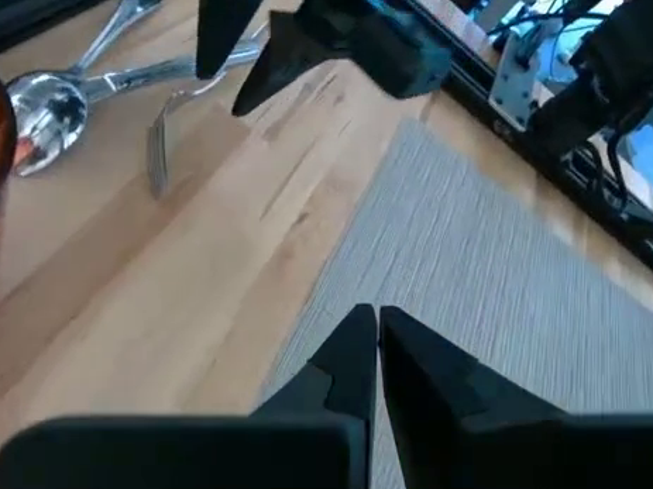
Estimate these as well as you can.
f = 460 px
the point at (113,97) observed depth: 275 millimetres
straight-line distance the point at (113,97) to the point at (429,320): 246 millimetres
measured depth of the point at (429,320): 316 millimetres
camera range to the point at (505,197): 428 millimetres
the point at (117,400) z distance from camera: 207 millimetres
closer to viewer the point at (337,106) vs the point at (189,279): the point at (189,279)
